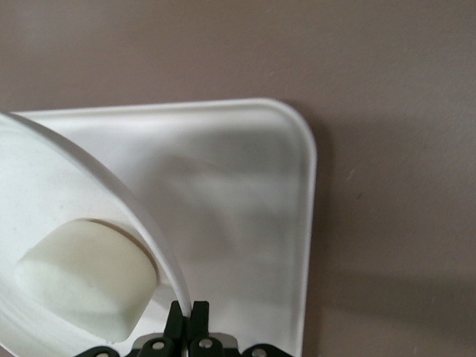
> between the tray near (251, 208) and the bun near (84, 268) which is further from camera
The tray.
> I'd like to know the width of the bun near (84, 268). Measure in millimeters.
~64 mm.
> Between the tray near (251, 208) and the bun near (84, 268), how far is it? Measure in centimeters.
~10.5 cm.
